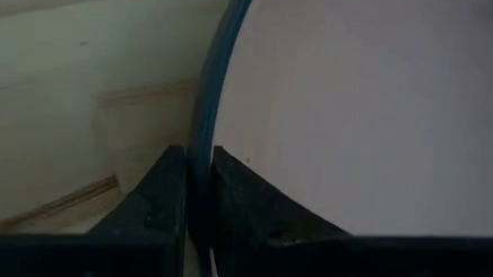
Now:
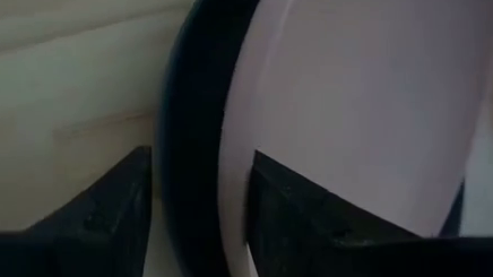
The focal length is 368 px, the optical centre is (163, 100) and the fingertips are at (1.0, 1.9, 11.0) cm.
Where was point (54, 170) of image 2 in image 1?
[91, 139]
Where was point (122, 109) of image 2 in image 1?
[163, 80]
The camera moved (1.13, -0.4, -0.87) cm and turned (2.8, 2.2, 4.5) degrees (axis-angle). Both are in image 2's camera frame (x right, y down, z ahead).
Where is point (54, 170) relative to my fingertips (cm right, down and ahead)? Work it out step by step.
Match in image 1: (91, 139)
Lens distortion: small
Without the rotation = (91, 139) rotated by (-2.8, -2.2, -4.5) degrees = (80, 164)
Disparity in x = 80 − 54 = 26 px
Pixels from centre = 80 − 163 = -83 px
Depth = (focal length × move right − pixels from centre × move ahead) / disparity = (368 × 1.13 − (-83) × (-0.87)) / 26 = (415.84 − 72.21) / 26 = 343.63 / 26 = 13.2 cm
Right of the camera = (x − centre x) × depth / focal length = (54 − 163) × 13.2 / 368 = -3.9 cm
Down from the camera = (y − centre y) × depth / focal length = (170 − 100) × 13.2 / 368 = 2.5 cm
Offset = (right, down, depth) − fingertips = (-3.9, 2.5, 13.2) − (1.0, 1.9, 11.0) = (-4.9, 0.6, 2.2) cm
If I closed now, would that point be between the fingertips? no
